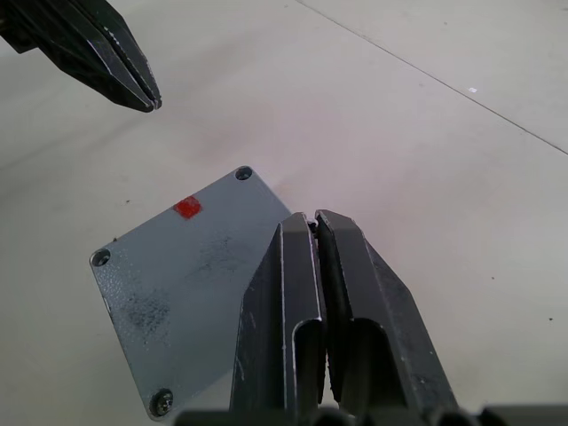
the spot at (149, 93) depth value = 154 mm.
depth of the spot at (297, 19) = 355 mm.
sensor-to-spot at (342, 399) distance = 67 mm.
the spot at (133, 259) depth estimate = 127 mm.
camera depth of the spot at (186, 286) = 119 mm.
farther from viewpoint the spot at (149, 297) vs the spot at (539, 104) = The spot at (539, 104).
